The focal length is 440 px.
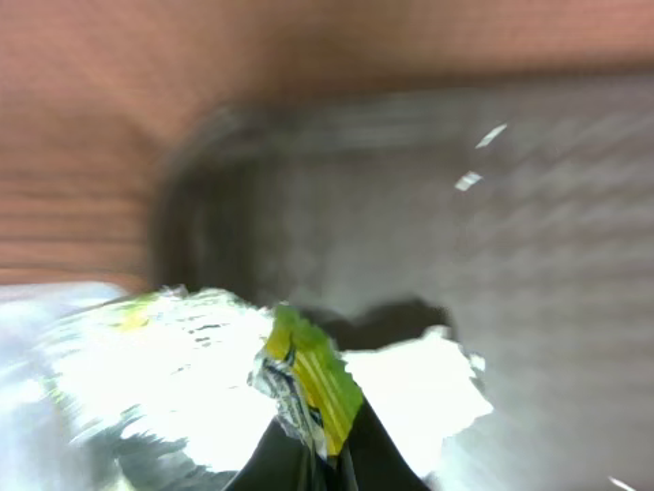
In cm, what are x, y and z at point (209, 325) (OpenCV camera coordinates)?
(-5.1, 3.4, 19.0)

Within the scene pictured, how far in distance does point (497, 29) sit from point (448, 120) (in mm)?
44

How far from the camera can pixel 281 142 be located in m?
0.187

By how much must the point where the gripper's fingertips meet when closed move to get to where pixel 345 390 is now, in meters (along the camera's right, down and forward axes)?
(0.005, -0.008, -0.015)

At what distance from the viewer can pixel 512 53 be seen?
0.186 meters

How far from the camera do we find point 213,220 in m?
0.191

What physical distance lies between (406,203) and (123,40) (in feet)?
0.463

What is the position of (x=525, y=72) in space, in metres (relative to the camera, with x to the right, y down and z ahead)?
(0.083, -0.072, 0.184)

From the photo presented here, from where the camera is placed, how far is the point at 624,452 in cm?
19.6

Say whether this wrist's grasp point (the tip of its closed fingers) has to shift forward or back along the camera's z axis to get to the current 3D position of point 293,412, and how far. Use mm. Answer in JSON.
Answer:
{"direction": "back", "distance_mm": 20}

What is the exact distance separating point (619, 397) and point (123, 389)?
218 millimetres

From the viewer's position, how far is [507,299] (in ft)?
0.627

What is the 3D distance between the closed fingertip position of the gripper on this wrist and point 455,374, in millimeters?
111

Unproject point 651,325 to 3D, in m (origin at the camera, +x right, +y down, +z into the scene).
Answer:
(0.141, 0.035, 0.190)

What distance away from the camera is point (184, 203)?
0.623 feet

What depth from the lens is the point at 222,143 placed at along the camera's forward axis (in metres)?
0.187

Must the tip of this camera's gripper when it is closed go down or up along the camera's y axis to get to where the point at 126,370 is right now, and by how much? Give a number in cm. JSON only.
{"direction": "down", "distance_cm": 2.0}

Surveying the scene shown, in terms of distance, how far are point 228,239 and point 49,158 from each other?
8.8 centimetres

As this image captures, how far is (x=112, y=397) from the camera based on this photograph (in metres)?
0.193

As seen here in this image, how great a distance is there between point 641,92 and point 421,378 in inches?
5.84

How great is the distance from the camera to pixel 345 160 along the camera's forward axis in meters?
0.188

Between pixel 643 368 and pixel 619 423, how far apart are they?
0.087 ft
